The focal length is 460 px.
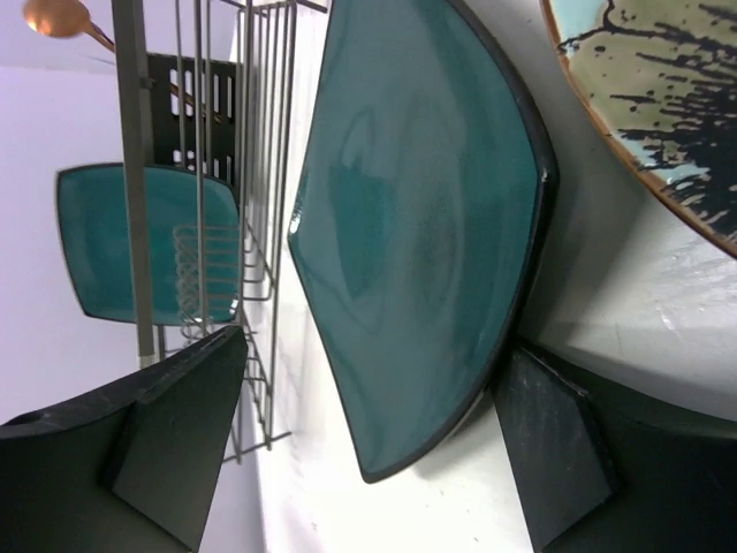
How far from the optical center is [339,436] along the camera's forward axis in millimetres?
304

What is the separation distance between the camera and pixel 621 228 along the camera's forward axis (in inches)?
4.23

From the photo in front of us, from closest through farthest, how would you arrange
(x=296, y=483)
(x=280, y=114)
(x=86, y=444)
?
(x=86, y=444) → (x=280, y=114) → (x=296, y=483)

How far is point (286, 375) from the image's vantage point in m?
0.433

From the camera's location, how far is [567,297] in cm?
12.4

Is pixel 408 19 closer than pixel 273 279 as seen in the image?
Yes

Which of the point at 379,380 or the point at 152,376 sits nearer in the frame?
the point at 152,376

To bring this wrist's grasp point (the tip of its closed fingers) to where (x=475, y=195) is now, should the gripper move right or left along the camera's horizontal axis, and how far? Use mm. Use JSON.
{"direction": "right", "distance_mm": 31}

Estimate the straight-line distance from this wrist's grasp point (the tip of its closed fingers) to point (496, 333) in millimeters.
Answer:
45

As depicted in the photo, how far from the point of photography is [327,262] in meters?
0.250

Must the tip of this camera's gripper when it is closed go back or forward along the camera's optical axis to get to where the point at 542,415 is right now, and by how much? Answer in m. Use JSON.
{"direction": "back", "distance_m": 0.046}

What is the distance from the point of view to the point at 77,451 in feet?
0.217

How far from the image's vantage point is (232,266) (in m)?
0.496

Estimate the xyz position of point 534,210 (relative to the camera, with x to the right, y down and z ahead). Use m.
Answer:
(0.037, -0.014, 0.099)

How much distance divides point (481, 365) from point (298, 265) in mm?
176

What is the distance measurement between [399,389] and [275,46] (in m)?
0.319

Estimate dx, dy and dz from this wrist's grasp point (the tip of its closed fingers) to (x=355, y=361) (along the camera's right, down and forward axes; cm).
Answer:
(-0.4, 2.1, 7.0)

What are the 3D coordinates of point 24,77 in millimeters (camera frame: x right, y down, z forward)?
(-481, -279, 636)

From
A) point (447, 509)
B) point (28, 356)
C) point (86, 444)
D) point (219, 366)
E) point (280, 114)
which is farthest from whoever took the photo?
point (28, 356)

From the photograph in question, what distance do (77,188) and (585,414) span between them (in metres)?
0.475

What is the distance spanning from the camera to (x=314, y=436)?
1.171ft

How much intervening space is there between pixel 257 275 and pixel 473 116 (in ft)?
1.324

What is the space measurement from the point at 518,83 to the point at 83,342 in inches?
26.33

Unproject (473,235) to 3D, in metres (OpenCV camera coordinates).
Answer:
(0.031, -0.011, 0.129)

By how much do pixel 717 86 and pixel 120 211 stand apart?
0.475 m

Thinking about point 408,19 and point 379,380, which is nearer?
point 408,19

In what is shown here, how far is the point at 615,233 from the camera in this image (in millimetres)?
109
